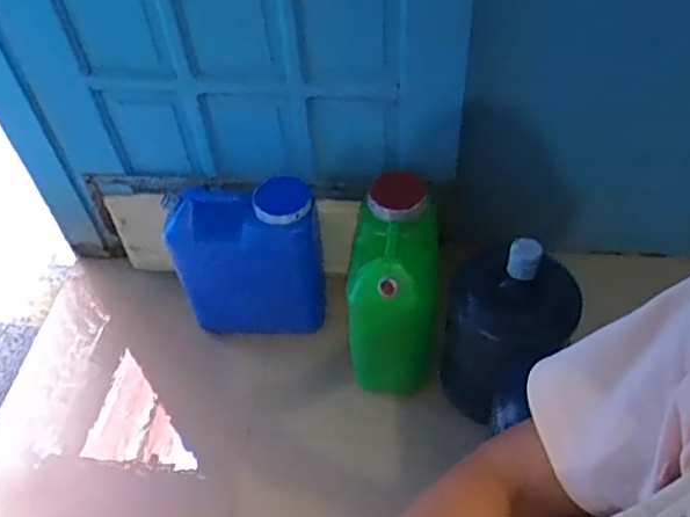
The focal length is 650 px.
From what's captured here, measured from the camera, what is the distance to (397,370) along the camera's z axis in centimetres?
141.1

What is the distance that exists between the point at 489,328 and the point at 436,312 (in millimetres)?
109

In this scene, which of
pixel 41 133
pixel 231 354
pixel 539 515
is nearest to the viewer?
pixel 539 515

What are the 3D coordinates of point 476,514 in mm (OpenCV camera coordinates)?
(77, 150, 376)

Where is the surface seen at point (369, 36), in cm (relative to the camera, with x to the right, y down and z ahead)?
(4.4, -39.6, 115.3)

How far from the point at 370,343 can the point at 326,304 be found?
286 millimetres

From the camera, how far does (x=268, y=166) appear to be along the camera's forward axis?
4.948 feet

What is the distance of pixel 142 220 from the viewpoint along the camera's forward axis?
1.572m

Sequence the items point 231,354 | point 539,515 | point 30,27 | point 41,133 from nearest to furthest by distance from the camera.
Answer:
point 539,515 → point 30,27 → point 41,133 → point 231,354

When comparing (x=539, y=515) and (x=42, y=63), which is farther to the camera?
(x=42, y=63)

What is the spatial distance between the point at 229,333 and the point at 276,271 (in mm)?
247

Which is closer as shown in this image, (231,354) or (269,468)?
(269,468)

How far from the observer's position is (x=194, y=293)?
148.2cm

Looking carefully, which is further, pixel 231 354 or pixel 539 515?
pixel 231 354

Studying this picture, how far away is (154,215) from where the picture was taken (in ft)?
5.109

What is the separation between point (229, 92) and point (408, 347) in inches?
25.08

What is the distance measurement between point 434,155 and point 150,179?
0.681 m

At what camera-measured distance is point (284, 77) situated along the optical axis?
49.70 inches

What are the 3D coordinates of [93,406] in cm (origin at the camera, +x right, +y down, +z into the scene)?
(-59.3, 34.9, 156.1)

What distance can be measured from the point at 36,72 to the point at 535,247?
3.385 ft

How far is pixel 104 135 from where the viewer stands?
1398 millimetres

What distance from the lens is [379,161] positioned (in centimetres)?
157.3

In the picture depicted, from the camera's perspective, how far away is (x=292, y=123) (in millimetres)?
1394
